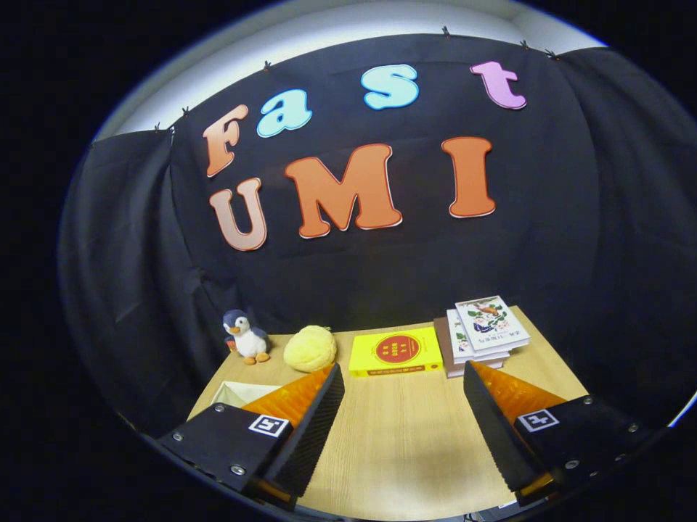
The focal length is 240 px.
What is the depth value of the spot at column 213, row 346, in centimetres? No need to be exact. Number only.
99
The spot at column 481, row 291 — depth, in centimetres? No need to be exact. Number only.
73
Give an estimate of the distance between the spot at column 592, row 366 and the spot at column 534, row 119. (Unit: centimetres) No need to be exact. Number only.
120
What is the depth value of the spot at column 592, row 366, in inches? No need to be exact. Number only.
20
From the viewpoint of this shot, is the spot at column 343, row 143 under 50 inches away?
yes
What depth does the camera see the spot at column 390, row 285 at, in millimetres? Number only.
815
